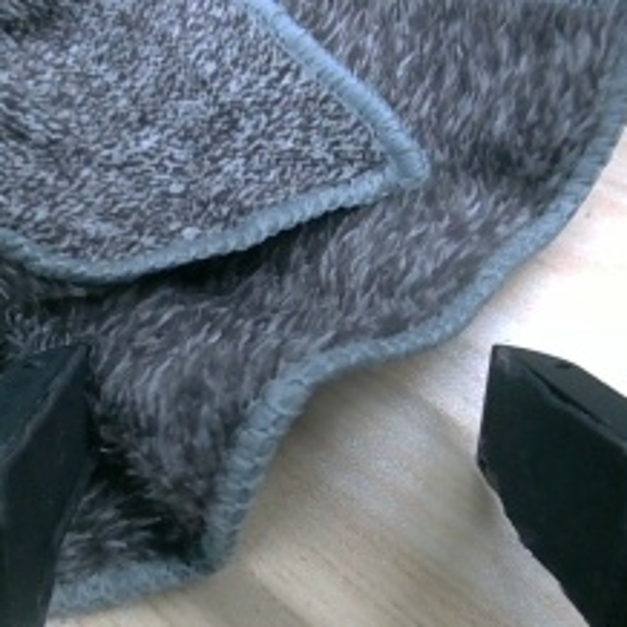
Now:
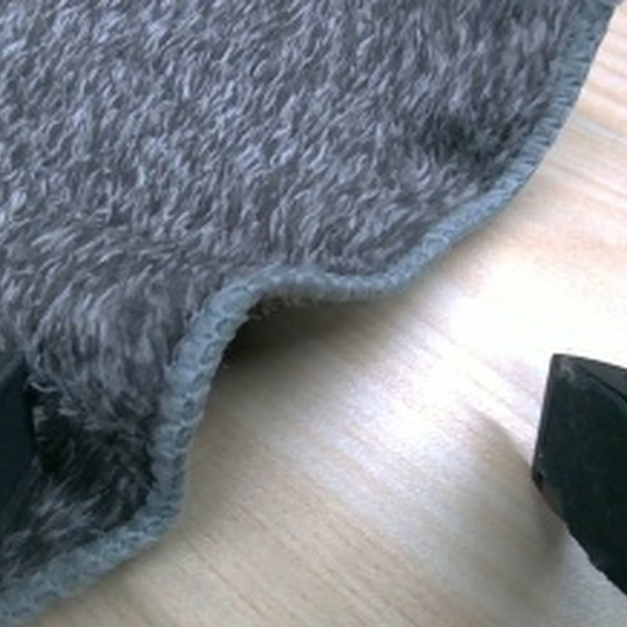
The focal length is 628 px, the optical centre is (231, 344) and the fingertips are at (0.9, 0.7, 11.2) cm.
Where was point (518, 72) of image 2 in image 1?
[563, 94]
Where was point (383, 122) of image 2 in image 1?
[428, 148]
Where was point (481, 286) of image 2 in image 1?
[530, 310]
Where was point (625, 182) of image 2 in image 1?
out of view
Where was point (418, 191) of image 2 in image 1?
[468, 220]
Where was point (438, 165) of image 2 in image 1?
[487, 191]
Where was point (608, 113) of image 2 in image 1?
out of view
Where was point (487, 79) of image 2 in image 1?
[531, 101]
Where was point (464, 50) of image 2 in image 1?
[506, 67]
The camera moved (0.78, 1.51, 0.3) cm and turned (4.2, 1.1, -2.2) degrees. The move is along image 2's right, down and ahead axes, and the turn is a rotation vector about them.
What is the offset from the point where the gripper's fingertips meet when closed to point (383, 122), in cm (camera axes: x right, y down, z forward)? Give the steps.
Same point in image 1: (428, 148)
Lens distortion: small
Corrected for the turn = (428, 148) rotated by (-4.2, -1.1, 2.2) degrees = (417, 206)
Parallax in y = 206 - 122 = 84 px
Pixels from centre = 206 - 344 = -138 px
Depth = (focal length * move down - pixels from centre * move ahead) / parallax = (628 * 1.51 - (-138) * 0.3) / 84 = (948.28 - (-41.4)) / 84 = 989.68 / 84 = 11.8 cm
Right of the camera = (x - centre x) * depth / focal length = (383 - 231) * 11.8 / 628 = 2.9 cm
Down from the camera = (y - centre y) * depth / focal length = (122 - 344) * 11.8 / 628 = -4.2 cm
Offset = (right, down, depth) - fingertips = (2.9, -4.2, 11.8) - (0.9, 0.7, 11.2) = (2.0, -4.9, 0.6) cm
Between the fingers? no
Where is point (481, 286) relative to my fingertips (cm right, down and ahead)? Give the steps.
Same point in image 1: (530, 310)
Lens distortion: small
Corrected for the turn = (530, 310) rotated by (-4.2, -1.1, 2.2) degrees = (515, 367)
Parallax in y = 367 - 286 = 81 px
Pixels from centre = 367 - 344 = 23 px
Depth = (focal length * move down - pixels from centre * move ahead) / parallax = (628 * 1.51 - 23 * 0.3) / 81 = (948.28 - 6.9) / 81 = 941.38 / 81 = 11.6 cm
Right of the camera = (x - centre x) * depth / focal length = (481 - 231) * 11.6 / 628 = 4.6 cm
Down from the camera = (y - centre y) * depth / focal length = (286 - 344) * 11.6 / 628 = -1.1 cm
Offset = (right, down, depth) - fingertips = (4.6, -1.1, 11.6) - (0.9, 0.7, 11.2) = (3.7, -1.8, 0.4) cm
Between the fingers? maybe
